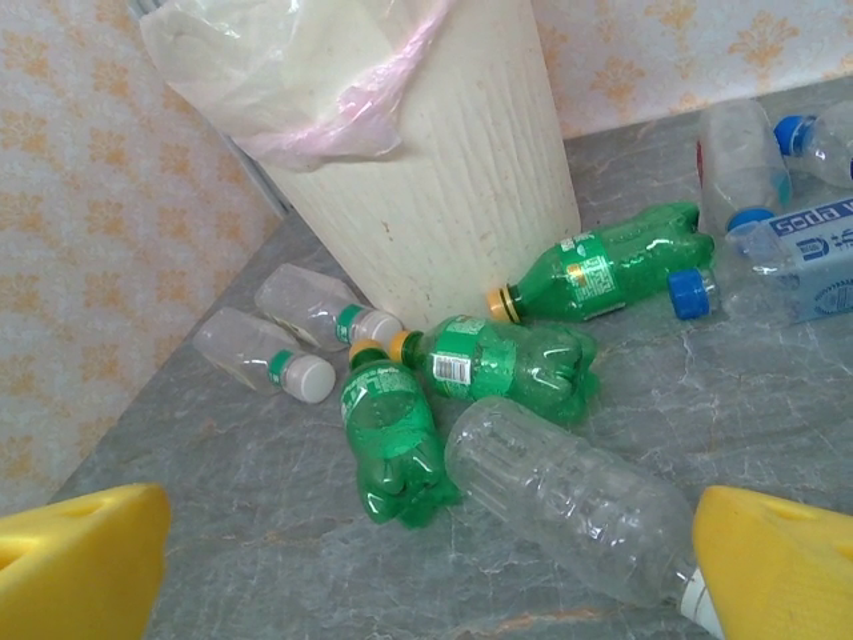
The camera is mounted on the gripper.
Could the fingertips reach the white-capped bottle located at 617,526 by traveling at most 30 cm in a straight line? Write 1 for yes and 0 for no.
1
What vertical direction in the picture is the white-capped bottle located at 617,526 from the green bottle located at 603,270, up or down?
down
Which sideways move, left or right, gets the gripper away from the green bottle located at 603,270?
left
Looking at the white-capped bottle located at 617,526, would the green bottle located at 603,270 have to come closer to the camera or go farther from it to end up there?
closer
